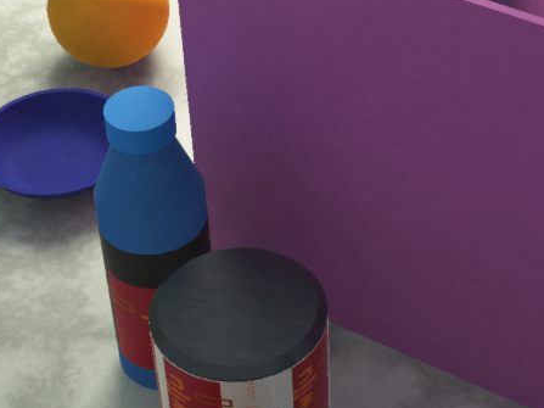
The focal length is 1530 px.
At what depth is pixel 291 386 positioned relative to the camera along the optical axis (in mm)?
615

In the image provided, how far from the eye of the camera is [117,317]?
0.717 meters

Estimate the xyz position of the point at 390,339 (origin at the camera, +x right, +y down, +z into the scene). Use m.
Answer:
(0.058, 0.066, 0.747)

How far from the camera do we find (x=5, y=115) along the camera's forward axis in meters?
0.865

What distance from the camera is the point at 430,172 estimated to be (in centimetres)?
65.8

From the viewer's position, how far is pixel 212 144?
2.394 feet

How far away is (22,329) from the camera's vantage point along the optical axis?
77.0 centimetres

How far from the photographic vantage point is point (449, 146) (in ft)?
2.106

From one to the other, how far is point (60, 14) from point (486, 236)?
1.092 ft

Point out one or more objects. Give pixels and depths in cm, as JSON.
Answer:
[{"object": "bottle", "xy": [145, 216], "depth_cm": 66.0}, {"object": "bowl", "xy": [45, 144], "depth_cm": 86.7}, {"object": "can", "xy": [246, 368], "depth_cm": 60.2}]

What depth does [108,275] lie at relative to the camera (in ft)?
2.298

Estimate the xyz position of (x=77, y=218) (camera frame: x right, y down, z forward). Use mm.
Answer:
(-105, 8, 827)
